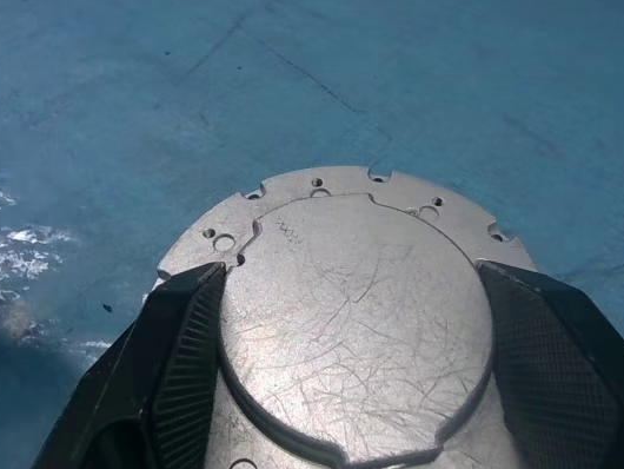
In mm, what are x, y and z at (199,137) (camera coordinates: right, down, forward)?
(-45, -39, 183)

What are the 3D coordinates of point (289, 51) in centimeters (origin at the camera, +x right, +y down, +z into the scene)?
(-1.1, -9.0, 22.5)

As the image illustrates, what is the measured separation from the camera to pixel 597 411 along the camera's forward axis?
0.211 feet

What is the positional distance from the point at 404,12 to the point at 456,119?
0.303 ft

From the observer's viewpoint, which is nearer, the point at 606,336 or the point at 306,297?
the point at 606,336

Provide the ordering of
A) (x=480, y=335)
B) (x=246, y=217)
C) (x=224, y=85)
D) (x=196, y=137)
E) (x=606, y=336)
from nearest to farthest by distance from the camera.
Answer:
(x=606, y=336) < (x=480, y=335) < (x=246, y=217) < (x=196, y=137) < (x=224, y=85)

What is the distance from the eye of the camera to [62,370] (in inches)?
4.81

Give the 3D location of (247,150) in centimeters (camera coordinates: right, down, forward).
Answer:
(-2.5, -3.3, 18.1)

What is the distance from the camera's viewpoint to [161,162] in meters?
0.17

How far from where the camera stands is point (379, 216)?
0.11 m

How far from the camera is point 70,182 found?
6.42 inches

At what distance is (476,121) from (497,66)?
1.92 inches

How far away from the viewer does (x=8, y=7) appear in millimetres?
233

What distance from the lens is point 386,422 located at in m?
0.08

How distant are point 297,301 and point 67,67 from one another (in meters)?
0.18

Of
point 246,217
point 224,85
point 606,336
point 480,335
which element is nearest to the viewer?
point 606,336

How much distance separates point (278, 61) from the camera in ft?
0.72

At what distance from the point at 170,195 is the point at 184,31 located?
11.3 centimetres

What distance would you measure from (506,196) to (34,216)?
0.552ft

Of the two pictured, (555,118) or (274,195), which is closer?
(274,195)

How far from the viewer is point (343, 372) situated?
0.09 metres

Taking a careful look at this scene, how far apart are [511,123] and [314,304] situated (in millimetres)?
151

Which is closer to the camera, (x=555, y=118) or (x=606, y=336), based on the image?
(x=606, y=336)
